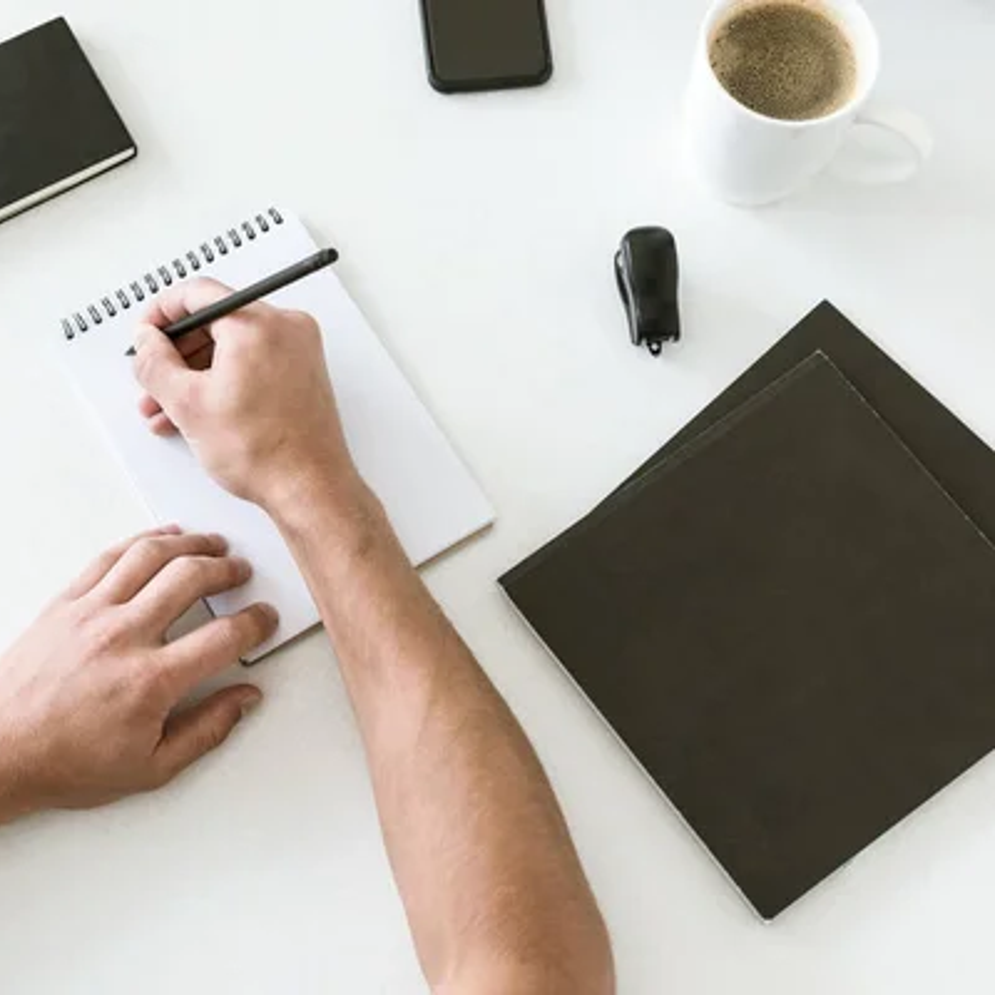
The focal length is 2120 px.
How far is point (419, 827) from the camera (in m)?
1.068
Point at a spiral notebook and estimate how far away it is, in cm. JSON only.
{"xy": [361, 404], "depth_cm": 117.4}
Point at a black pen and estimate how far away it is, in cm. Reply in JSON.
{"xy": [247, 294], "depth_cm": 114.8}
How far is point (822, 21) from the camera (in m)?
1.133
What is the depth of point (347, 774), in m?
1.116
